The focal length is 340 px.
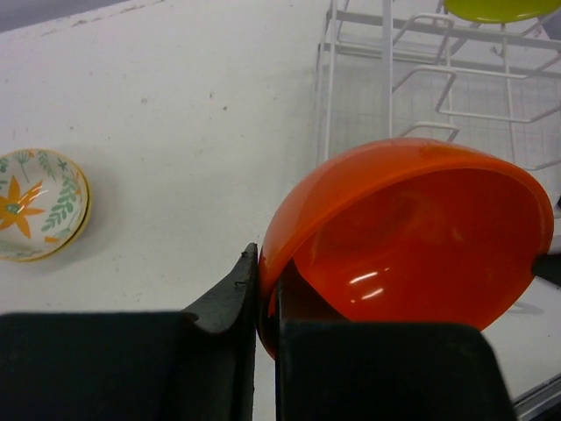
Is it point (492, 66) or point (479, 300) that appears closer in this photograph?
point (479, 300)

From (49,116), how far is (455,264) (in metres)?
0.50

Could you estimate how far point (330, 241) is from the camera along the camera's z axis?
0.16m

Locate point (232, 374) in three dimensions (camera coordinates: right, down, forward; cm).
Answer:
(-1.1, 3.4, 7.2)

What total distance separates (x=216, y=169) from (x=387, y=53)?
0.28 meters

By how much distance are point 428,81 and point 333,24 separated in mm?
196

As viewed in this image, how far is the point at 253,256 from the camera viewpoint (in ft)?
0.43

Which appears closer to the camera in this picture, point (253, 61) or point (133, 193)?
point (133, 193)

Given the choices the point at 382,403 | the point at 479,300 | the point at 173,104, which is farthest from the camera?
the point at 173,104

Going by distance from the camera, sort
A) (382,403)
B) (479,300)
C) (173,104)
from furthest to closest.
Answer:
1. (173,104)
2. (479,300)
3. (382,403)

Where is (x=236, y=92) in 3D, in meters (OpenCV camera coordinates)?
(-0.069, -0.167, 0.473)

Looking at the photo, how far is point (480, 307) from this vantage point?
0.15 m

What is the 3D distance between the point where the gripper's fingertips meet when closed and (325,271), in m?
0.03

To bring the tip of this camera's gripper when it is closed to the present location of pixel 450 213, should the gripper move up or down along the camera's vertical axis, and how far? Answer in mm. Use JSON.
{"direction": "up", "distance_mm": 24}

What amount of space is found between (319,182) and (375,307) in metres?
0.09

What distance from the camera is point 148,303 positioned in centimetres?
40.6

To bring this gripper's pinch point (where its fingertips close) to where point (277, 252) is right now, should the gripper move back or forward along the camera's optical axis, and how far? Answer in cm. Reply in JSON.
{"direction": "back", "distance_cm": 5.0}

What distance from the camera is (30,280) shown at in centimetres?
39.8

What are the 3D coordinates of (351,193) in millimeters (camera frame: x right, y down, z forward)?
(17, -5, 90)

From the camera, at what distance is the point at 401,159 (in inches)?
3.74

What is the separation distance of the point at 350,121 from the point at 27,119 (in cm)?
42.7

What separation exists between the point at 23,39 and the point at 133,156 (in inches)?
8.93

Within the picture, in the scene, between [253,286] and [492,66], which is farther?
[492,66]

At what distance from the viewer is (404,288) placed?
0.556 feet

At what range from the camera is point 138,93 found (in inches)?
18.05

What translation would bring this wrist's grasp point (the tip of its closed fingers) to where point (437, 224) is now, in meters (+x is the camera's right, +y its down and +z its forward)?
(0.079, -0.019, 0.011)

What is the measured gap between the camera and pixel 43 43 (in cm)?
46.0
